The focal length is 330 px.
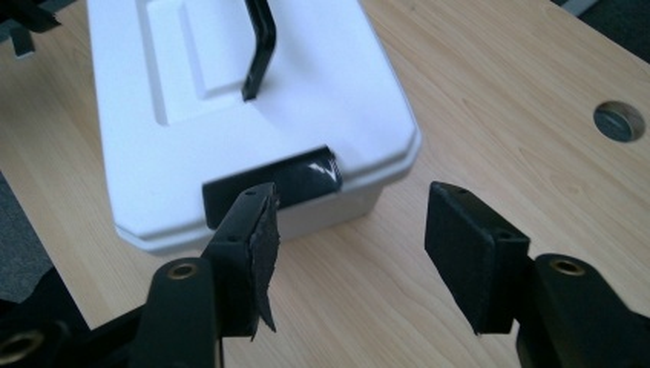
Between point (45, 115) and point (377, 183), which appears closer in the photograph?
point (377, 183)

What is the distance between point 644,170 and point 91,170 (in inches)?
21.39

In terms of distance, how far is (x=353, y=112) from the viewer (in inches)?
7.41

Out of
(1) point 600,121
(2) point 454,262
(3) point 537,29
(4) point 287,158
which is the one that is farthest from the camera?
(3) point 537,29

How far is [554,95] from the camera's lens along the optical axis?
1.136 ft

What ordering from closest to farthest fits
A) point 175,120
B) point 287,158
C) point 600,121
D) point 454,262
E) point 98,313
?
point 454,262
point 287,158
point 175,120
point 98,313
point 600,121

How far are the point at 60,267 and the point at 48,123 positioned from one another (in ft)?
0.536

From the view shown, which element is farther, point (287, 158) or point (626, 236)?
point (626, 236)

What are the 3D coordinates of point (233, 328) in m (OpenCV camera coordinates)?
(-0.020, 0.033, 0.075)

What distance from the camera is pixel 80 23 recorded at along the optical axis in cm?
40.6

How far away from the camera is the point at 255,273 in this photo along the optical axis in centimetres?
7.4

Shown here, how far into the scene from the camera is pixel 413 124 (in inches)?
7.33

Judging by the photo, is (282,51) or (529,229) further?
(529,229)

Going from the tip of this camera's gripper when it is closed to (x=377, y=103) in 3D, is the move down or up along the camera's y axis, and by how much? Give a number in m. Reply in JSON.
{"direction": "up", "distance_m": 0.052}

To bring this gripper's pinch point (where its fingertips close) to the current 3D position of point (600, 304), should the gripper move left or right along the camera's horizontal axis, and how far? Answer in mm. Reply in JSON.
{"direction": "right", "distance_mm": 39}

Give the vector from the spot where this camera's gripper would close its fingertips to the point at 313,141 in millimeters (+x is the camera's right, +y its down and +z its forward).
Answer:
(-15, -30, 72)

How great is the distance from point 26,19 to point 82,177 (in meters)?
0.147

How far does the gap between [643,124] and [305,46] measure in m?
0.354

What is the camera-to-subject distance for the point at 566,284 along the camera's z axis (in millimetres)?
62

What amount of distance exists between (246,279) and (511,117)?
13.84 inches

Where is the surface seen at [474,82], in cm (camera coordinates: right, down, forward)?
(16.1, -10.9, 35.7)

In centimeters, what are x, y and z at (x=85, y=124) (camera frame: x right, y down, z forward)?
(-25.9, -6.3, 35.7)

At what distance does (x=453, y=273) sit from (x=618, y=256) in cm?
30.5

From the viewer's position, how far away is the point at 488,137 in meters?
0.334

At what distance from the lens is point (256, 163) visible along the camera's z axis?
0.182m

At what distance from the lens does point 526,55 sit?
0.365 m

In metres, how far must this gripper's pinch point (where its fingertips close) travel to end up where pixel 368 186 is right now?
0.082
